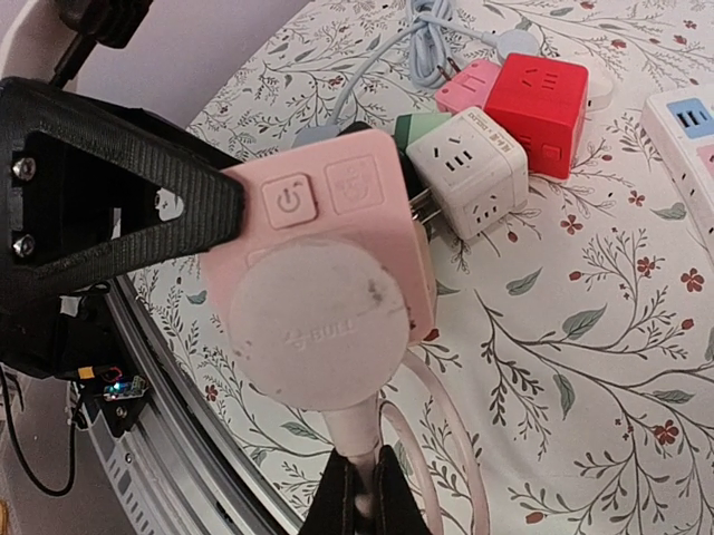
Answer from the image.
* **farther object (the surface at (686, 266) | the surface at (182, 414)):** the surface at (182, 414)
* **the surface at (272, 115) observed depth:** 39.0 cm
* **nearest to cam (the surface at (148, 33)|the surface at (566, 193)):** the surface at (566, 193)
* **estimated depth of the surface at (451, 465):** 20.0 cm
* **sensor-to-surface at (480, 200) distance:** 21.1 cm
